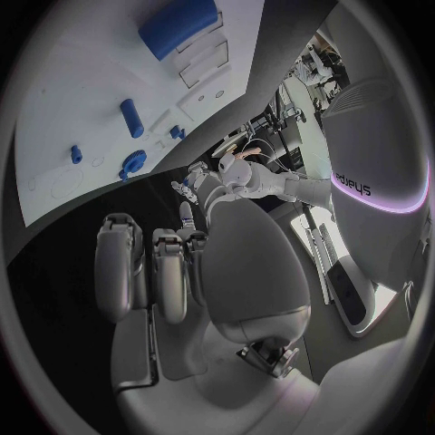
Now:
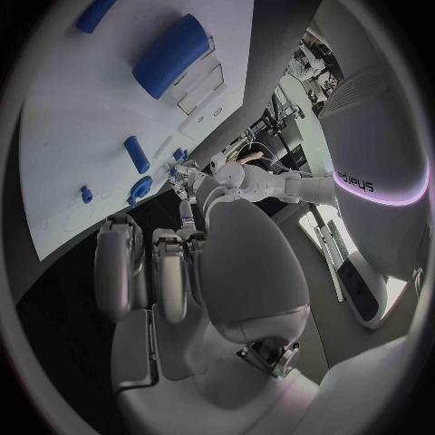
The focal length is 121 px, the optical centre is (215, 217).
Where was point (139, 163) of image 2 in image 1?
[132, 126]
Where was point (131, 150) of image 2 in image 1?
[127, 114]
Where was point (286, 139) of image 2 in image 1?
[286, 139]
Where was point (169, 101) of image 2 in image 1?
[171, 69]
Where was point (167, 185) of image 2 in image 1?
[161, 165]
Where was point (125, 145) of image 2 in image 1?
[121, 107]
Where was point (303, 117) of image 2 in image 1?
[304, 121]
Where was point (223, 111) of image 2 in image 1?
[225, 94]
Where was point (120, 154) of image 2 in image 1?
[114, 118]
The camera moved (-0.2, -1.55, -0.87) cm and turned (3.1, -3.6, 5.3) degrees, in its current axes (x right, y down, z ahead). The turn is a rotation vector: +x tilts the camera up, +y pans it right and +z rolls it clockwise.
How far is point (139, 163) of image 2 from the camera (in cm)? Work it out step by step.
In image 1: (132, 126)
Lens distortion: too large to triangulate
Estimated depth ≈ 11.7 cm
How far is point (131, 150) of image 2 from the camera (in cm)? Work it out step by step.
In image 1: (127, 114)
Lens distortion: too large to triangulate
Estimated depth ≈ 11.5 cm
